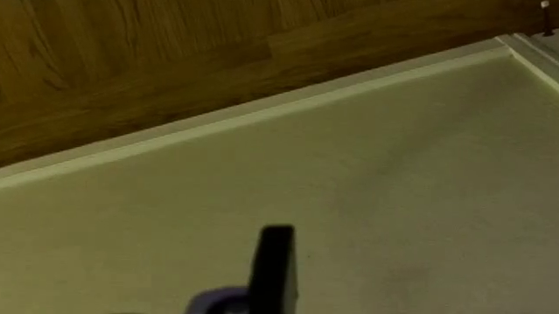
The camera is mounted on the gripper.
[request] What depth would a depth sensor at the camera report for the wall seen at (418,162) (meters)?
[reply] 0.97
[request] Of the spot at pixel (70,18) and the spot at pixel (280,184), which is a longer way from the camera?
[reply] spot at pixel (70,18)
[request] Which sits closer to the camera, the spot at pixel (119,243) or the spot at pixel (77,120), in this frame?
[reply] spot at pixel (119,243)
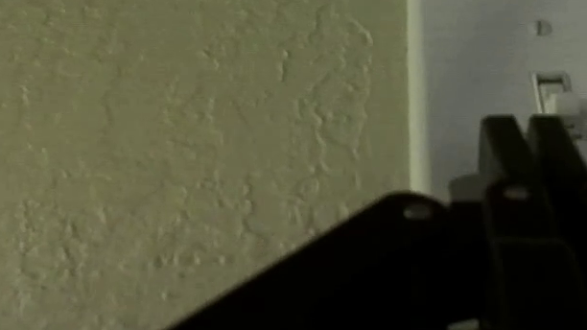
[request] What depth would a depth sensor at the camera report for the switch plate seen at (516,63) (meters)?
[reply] 0.20
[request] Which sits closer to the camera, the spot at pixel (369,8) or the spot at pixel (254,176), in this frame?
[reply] spot at pixel (254,176)
